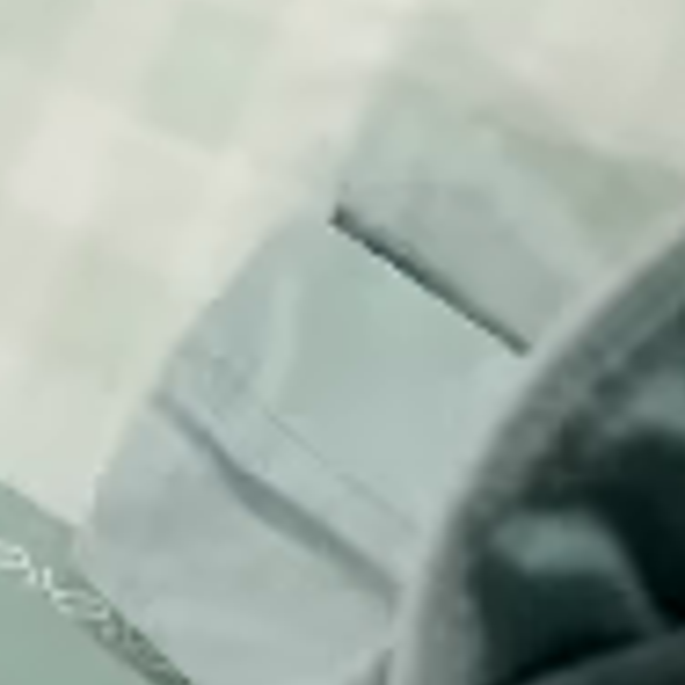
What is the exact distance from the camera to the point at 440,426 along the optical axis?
17.31 inches

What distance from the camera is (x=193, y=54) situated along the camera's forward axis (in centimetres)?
51.9

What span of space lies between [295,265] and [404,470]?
0.072 meters

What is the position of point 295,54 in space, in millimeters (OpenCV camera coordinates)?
(-14, -82, 497)

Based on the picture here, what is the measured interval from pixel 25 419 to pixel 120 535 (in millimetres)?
61

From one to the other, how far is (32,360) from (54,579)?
72 mm

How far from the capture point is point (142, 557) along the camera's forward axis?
0.482 m

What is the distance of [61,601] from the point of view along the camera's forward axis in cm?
50.0

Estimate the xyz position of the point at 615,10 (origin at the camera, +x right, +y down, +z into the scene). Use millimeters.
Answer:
(70, -84, 442)

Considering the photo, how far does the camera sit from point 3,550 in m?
0.518

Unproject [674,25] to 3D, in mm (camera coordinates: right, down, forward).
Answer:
(83, -78, 432)

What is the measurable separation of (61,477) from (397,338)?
12.5cm

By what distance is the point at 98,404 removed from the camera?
1.679ft

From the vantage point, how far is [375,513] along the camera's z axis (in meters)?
0.443

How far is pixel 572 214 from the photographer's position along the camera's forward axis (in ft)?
1.432

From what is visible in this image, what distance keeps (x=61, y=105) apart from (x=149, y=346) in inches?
3.59

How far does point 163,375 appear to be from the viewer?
1.607 feet

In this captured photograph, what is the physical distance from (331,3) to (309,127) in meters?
0.036
